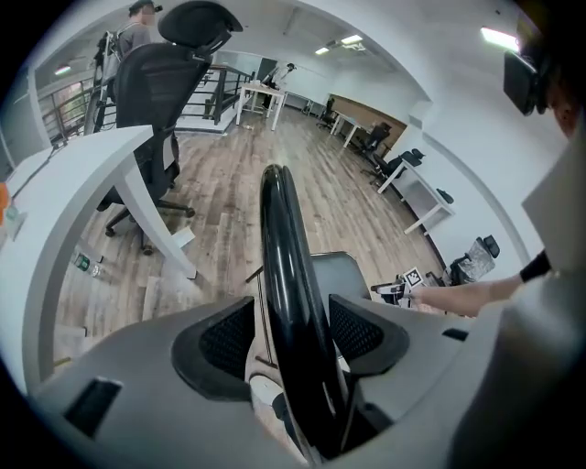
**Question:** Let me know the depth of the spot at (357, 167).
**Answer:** Approx. 270.6 centimetres.

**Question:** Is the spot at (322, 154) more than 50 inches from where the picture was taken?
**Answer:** Yes.

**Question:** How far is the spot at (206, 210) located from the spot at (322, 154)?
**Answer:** Approx. 232.2 centimetres.

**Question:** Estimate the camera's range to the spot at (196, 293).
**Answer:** Approx. 66.0 centimetres.

